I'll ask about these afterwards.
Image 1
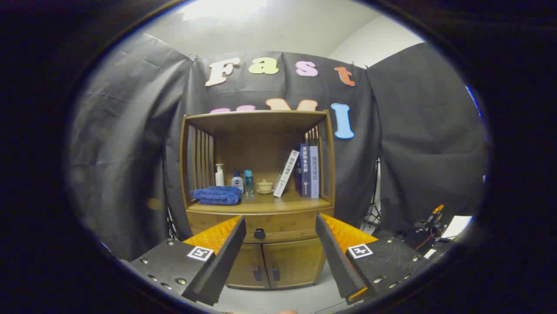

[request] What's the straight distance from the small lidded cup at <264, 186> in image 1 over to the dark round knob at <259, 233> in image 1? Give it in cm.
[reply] 33
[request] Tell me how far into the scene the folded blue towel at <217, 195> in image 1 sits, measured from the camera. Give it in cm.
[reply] 50
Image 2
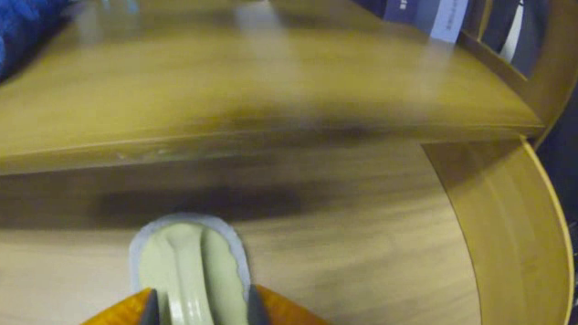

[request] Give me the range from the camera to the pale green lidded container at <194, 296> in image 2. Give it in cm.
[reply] 13
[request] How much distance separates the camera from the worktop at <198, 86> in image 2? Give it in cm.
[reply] 12
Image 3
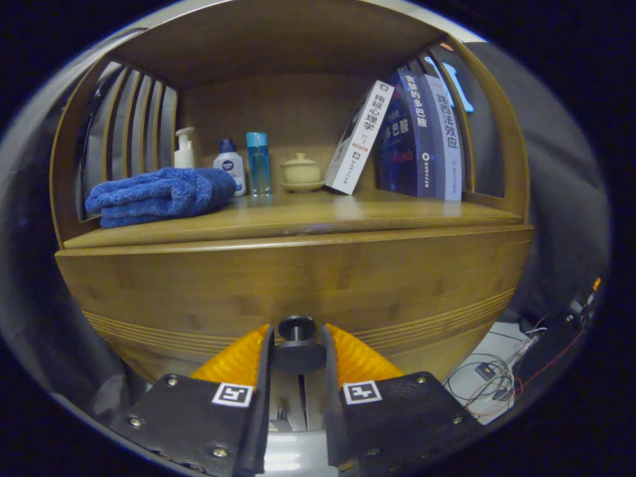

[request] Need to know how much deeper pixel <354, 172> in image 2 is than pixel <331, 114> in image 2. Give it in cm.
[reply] 14
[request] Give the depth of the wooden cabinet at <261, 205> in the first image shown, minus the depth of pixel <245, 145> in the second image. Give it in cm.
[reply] 43
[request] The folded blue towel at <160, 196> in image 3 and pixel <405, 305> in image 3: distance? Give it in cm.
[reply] 26
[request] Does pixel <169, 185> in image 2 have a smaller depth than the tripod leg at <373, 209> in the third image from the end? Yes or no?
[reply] Yes.
